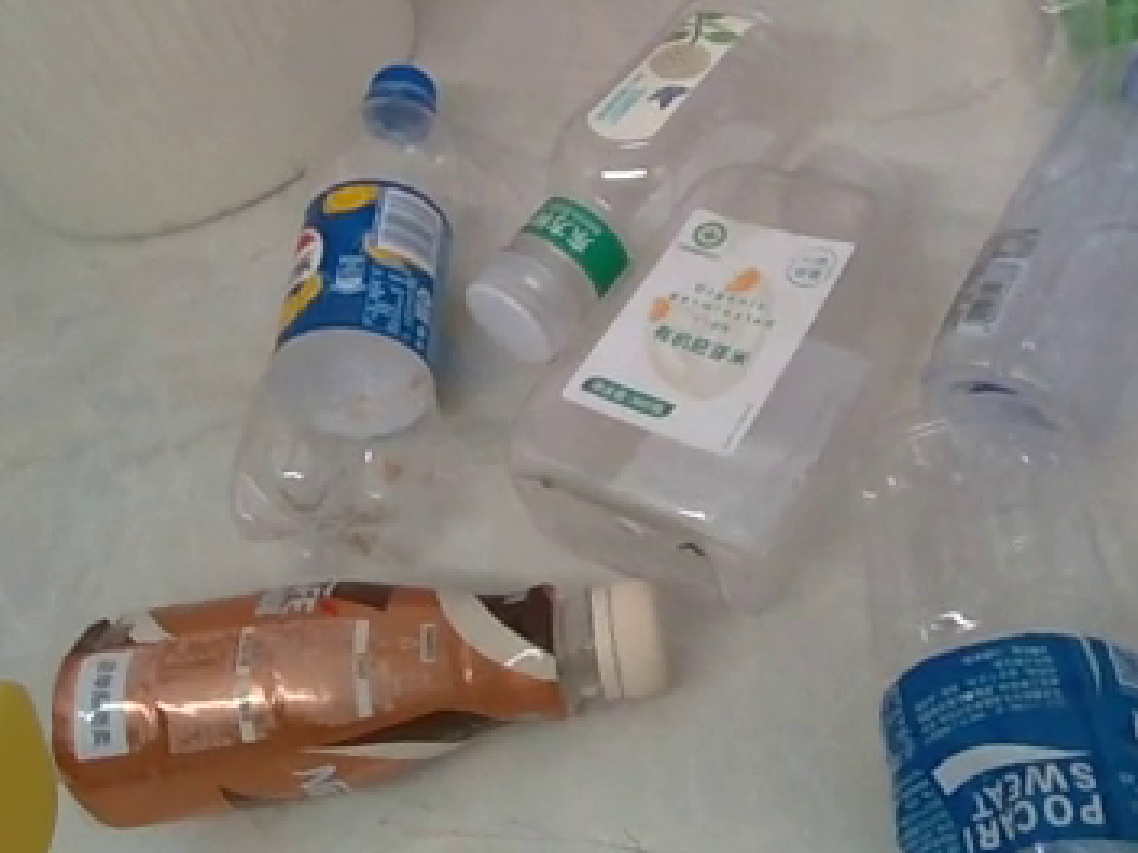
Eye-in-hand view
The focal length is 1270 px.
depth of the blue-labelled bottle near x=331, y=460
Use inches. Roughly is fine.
15in
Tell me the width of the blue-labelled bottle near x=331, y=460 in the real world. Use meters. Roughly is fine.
0.06m
